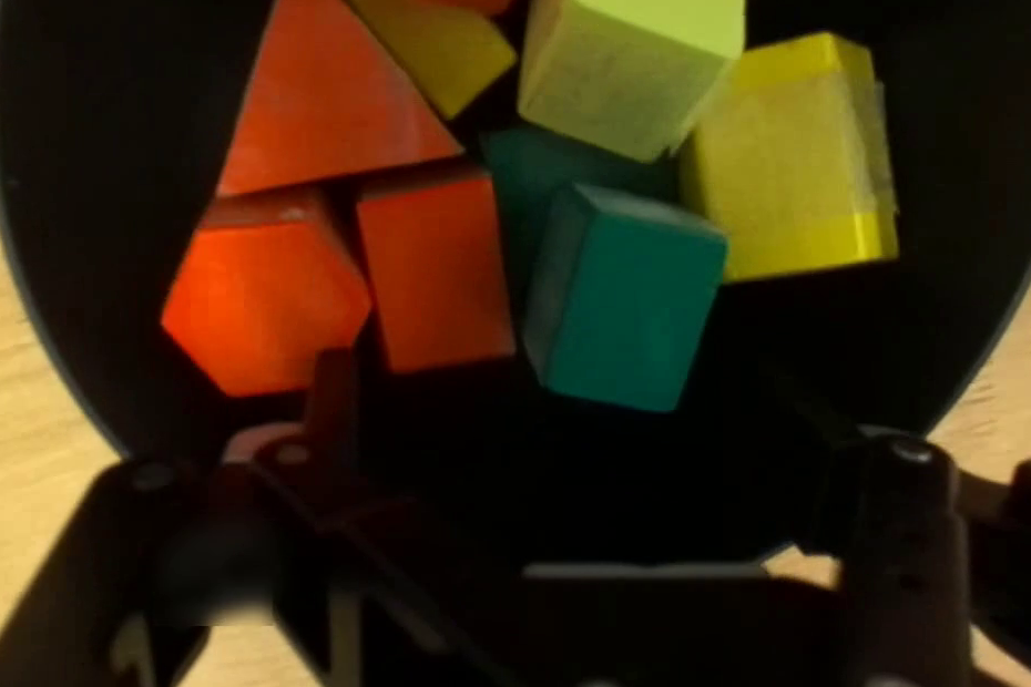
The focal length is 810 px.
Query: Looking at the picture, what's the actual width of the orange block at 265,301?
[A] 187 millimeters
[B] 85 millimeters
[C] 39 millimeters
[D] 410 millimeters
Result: C
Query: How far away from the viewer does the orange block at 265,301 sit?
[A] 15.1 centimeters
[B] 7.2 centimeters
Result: A
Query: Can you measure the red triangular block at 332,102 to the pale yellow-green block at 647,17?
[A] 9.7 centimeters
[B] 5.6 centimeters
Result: B
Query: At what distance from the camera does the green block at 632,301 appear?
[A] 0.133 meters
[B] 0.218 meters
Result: A
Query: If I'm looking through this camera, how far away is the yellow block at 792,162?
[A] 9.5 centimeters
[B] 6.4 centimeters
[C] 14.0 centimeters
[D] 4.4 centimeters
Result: C
